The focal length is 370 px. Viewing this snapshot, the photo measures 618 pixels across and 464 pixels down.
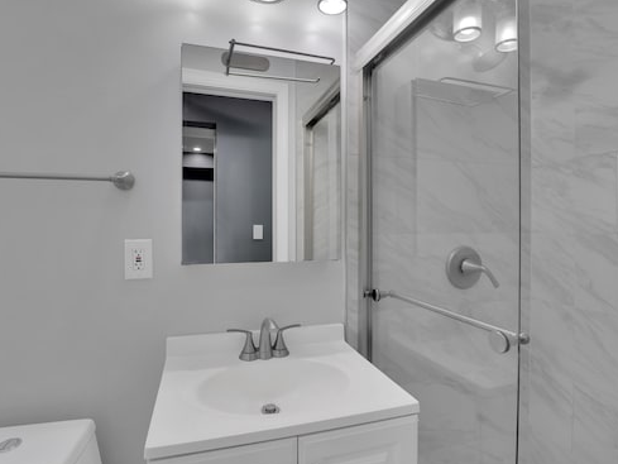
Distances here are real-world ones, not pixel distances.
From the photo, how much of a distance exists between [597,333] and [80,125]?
5.71ft

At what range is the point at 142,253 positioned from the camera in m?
1.14

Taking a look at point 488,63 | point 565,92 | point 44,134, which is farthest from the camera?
point 565,92

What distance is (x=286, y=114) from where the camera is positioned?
1239mm

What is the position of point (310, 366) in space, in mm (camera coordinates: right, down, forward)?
(4, 412, 1155)

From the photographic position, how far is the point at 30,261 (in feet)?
3.51

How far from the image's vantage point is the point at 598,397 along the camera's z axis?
122cm

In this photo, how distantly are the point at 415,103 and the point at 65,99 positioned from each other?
104cm

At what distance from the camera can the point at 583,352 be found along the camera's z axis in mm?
1255

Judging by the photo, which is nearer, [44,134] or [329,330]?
[44,134]

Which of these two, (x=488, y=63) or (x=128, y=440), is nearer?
(x=488, y=63)

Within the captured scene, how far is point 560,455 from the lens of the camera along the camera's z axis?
133cm

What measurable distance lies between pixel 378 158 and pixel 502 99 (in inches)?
18.9

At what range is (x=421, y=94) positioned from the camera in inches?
43.4

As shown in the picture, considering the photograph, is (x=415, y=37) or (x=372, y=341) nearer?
(x=415, y=37)

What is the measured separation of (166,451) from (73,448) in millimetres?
414

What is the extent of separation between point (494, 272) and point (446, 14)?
2.26ft

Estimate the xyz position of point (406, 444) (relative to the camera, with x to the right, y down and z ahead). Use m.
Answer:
(0.23, 0.50, 0.88)

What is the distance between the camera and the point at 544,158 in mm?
1342

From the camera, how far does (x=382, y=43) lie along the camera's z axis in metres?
1.18

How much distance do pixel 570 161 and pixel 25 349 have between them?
1.82 m

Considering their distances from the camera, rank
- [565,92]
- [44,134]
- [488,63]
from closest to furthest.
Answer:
[488,63], [44,134], [565,92]

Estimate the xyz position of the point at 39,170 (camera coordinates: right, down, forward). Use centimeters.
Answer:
(-78, -18, 108)
